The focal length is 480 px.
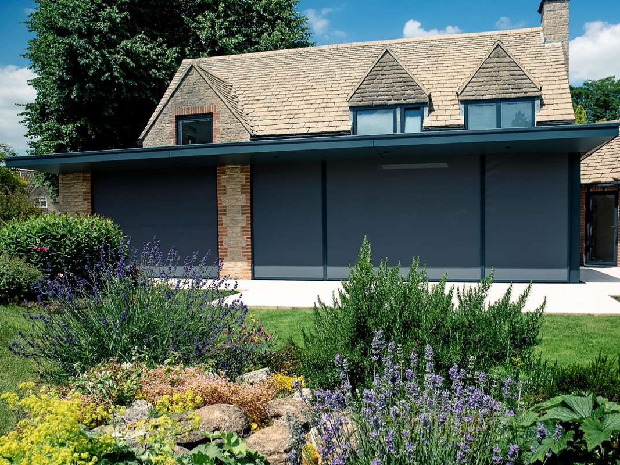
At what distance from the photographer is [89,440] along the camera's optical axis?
233 centimetres

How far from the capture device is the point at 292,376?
425 centimetres

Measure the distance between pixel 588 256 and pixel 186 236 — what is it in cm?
1335

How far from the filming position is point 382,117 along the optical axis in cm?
1329

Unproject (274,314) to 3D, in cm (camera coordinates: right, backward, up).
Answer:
(-58, -792, -135)

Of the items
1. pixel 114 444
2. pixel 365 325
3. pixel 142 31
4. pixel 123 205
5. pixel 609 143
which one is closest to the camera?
pixel 114 444

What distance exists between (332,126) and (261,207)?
2991 millimetres

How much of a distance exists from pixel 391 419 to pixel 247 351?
213 cm

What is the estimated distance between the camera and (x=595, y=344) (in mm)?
5818

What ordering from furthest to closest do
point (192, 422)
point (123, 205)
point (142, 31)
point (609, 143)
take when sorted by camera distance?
point (142, 31), point (609, 143), point (123, 205), point (192, 422)

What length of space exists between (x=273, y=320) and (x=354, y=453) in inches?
201

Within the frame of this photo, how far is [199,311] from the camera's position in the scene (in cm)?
437

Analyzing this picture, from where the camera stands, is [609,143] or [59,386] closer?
[59,386]

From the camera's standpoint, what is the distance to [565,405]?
264 cm

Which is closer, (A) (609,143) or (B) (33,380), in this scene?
(B) (33,380)

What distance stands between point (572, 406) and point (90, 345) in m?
3.45

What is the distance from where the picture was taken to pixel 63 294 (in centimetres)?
503

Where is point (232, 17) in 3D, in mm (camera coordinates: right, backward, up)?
(-3771, -23530, 10478)

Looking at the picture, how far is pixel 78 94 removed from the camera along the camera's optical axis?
20.0 m

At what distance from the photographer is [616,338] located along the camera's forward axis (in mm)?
6092

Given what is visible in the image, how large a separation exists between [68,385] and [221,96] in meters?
11.6

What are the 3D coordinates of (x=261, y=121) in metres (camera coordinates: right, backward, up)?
(-1.44, -14.25, 3.27)
